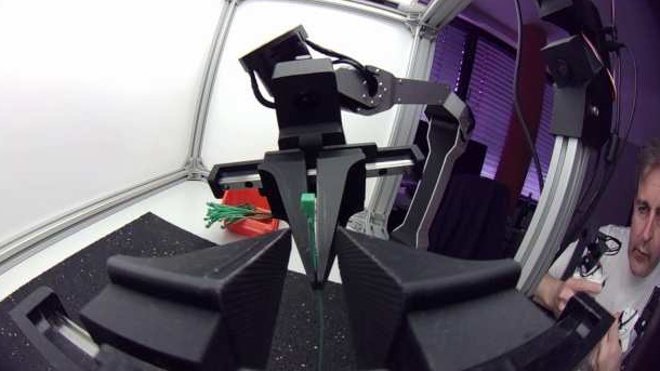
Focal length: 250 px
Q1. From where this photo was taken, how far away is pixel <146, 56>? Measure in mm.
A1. 451 millimeters

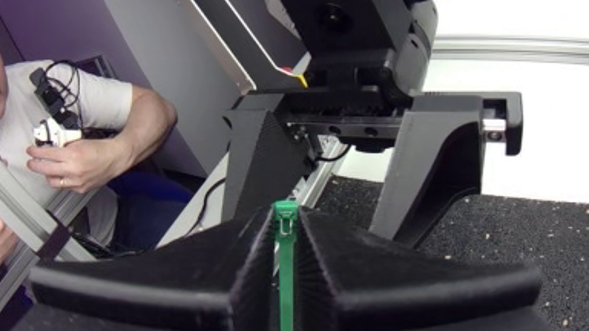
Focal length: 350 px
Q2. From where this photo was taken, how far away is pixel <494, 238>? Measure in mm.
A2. 348 millimeters

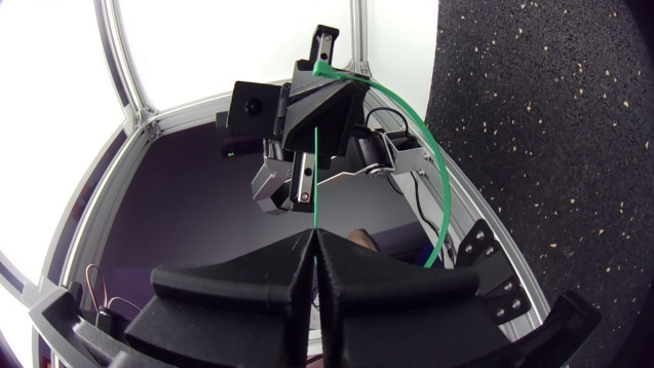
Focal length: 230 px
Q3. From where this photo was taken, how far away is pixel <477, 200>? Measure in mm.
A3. 298 millimeters

